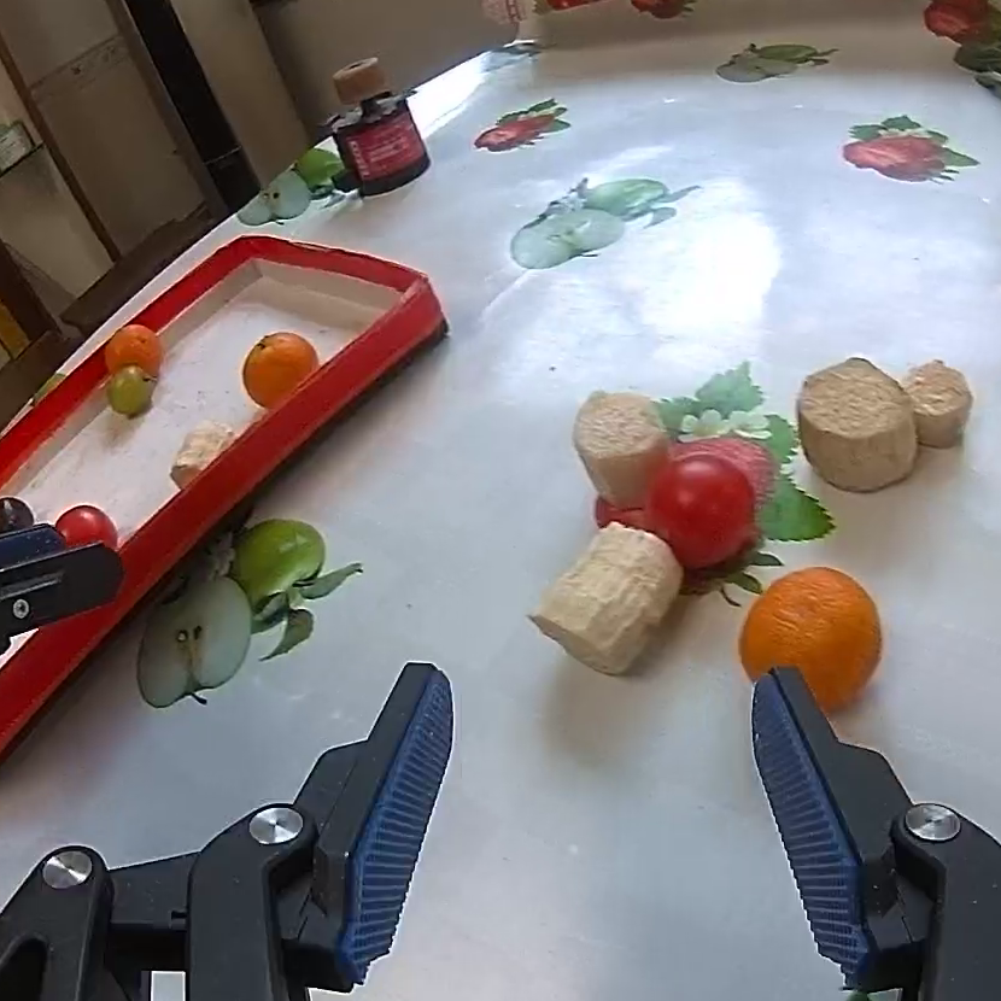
Q1. If the arm must approach the dark jar from the side without crossing over the orange seen at (815, 620) in the image, should it come from the right or left?
A1. Left.

Q2. Moving at the same steady speed straight from the camera, which could the gripper reach last, the red tomato seen at (701, 505) or the dark jar?
A2. The dark jar.

Q3. From this camera angle, which side of the red tomato seen at (701, 505) should you search to find the dark jar: left or right?
A3. Left.

Q4. Dragging the orange seen at (815, 620) to the right in the image: away from the centre or toward the centre?
A4. Away from the centre.

